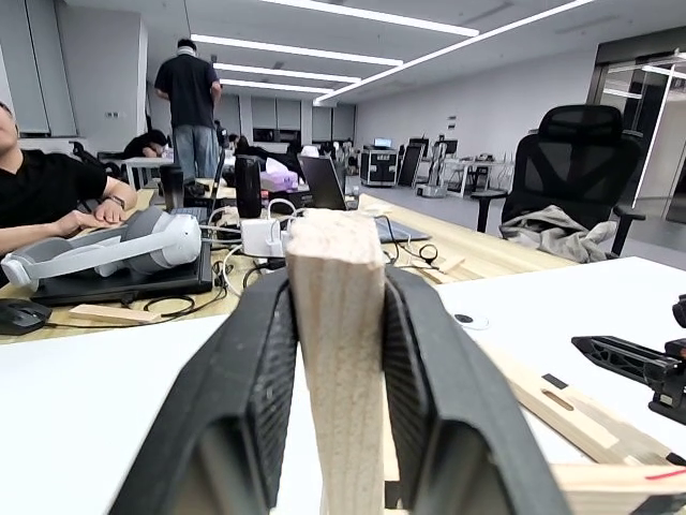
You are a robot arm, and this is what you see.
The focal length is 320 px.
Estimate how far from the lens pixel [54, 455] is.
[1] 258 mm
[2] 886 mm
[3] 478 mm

1

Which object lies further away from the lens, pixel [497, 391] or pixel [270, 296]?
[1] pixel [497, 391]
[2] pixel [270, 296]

2

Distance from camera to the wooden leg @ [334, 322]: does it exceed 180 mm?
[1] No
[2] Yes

1

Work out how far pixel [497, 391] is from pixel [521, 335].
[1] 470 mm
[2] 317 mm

1

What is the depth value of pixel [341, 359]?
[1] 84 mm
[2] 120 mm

1

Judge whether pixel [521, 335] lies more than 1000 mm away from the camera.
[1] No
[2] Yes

1

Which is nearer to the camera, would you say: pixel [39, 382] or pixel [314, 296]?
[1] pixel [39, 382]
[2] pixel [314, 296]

2

